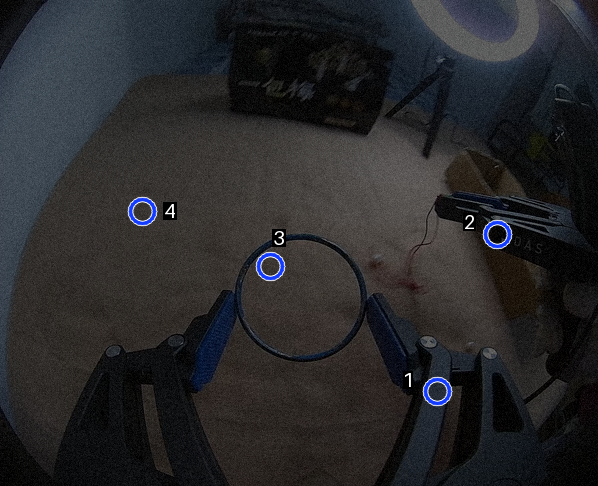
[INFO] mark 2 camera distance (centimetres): 9.9
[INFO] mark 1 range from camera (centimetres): 4.7
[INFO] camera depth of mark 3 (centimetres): 18.8
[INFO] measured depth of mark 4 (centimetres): 19.0
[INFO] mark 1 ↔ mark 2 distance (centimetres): 10.3
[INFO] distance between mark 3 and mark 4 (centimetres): 14.2
